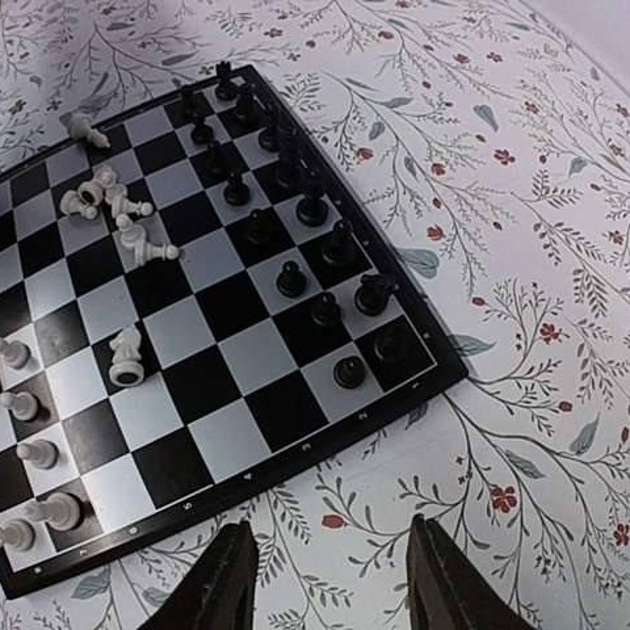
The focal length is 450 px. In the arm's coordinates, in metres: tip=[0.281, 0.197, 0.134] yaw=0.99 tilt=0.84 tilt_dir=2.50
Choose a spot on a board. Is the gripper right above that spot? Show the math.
Board: pixel (238, 407)
Where the gripper would land: (313, 514)
Error right in the picture ≈ -0.037 m
Error up in the picture ≈ 0.053 m
Picture right, in the arm's axes = (cos(yaw), sin(yaw)) = (cos(0.99), sin(0.99)) = (0.549, 0.836)
Picture up, in the arm's axes = (-sin(yaw), cos(yaw)) = (-0.836, 0.549)
Move = error right × picture right + error up × picture up = -0.037 × (0.549, 0.836) + 0.053 × (-0.836, 0.549) = (-0.065, -0.002) m
New position = tip + move = (0.281, 0.197) + (-0.065, -0.002) = (0.216, 0.195) m
Length of the move = √((-0.065)² + (-0.002)²) = 0.065 m
Lined up (within 0.02 m)? 0.065 ≥ 0.02, so no
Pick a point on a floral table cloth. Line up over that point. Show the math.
Floral table cloth: pixel (567, 246)
Where the gripper would land: (313, 514)
Error right in the picture ≈ 0.181 m
Error up in the picture ≈ 0.160 m
Picture right, in the arm's axes = (cos(yaw), sin(yaw)) = (cos(0.99), sin(0.99)) = (0.549, 0.836)
Picture up, in the arm's axes = (-sin(yaw), cos(yaw)) = (-0.836, 0.549)
Move = error right × picture right + error up × picture up = 0.181 × (0.549, 0.836) + 0.160 × (-0.836, 0.549) = (-0.034, 0.239) m
New position = tip + move = (0.281, 0.197) + (-0.034, 0.239) = (0.247, 0.436) m
Length of the move = √((-0.034)² + 0.239²) = 0.241 m
Lined up before the move (within 0.02 m)? 0.241 ≥ 0.02, so no
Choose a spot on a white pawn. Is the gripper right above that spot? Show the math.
White pawn: pixel (13, 353)
Where the gripper would land: (313, 514)
Error right in the picture ≈ -0.166 m
Error up in the picture ≈ 0.075 m
Picture right, in the arm's axes = (cos(yaw), sin(yaw)) = (cos(0.99), sin(0.99)) = (0.549, 0.836)
Picture up, in the arm's axes = (-sin(yaw), cos(yaw)) = (-0.836, 0.549)
Move = error right × picture right + error up × picture up = -0.166 × (0.549, 0.836) + 0.075 × (-0.836, 0.549) = (-0.154, -0.098) m
New position = tip + move = (0.281, 0.197) + (-0.154, -0.098) = (0.127, 0.099) m
Length of the move = √((-0.154)² + (-0.098)²) = 0.183 m
Lined up (within 0.02 m)? 0.183 ≥ 0.02, so no
